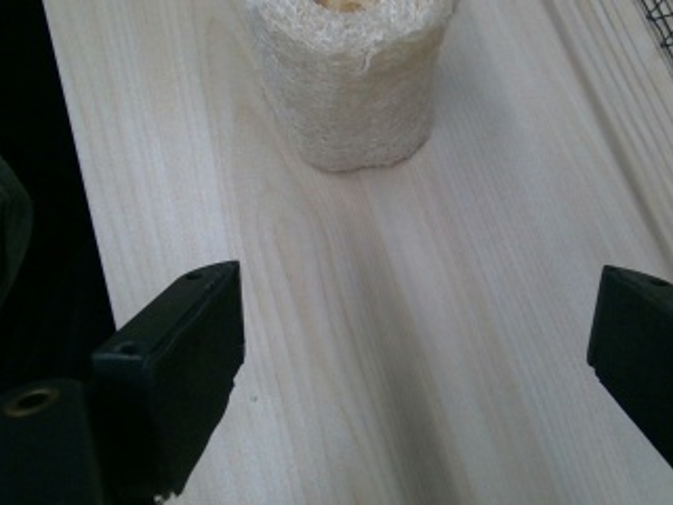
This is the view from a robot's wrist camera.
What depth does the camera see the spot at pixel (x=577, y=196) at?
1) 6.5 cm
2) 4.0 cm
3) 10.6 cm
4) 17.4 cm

4

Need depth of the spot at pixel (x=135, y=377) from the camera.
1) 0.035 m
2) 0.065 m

2

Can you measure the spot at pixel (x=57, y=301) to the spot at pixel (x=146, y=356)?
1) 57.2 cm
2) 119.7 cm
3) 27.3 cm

3

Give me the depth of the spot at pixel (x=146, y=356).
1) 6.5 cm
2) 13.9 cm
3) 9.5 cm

1

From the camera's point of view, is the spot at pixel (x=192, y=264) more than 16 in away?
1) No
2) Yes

1

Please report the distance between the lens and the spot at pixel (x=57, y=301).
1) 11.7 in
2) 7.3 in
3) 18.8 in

1

